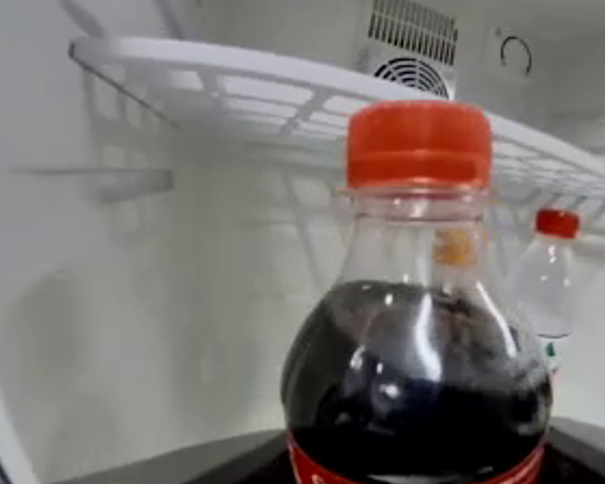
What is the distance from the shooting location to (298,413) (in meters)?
0.07

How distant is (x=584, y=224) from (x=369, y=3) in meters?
0.28

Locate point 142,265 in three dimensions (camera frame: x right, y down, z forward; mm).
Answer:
(-80, 11, 163)

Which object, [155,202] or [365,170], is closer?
[365,170]

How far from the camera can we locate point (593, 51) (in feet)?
0.72

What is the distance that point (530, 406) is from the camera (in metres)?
0.06

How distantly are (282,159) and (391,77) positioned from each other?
11.3cm

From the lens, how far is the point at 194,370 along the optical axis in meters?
0.25

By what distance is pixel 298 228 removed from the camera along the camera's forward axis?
0.904ft

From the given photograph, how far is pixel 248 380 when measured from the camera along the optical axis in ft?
0.93

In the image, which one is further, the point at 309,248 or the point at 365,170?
the point at 309,248

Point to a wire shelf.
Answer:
(252,98)

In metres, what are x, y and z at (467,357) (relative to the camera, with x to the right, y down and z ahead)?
(0.032, 0.024, 0.057)

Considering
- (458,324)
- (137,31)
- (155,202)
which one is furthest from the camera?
(155,202)

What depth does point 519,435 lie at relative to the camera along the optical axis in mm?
53

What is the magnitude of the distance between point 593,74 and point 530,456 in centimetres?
36.3

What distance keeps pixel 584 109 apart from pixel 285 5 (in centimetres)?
29.5

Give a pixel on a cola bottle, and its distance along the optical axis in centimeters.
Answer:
(417, 437), 5.3 centimeters

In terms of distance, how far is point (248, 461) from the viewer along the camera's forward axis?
7.8 centimetres
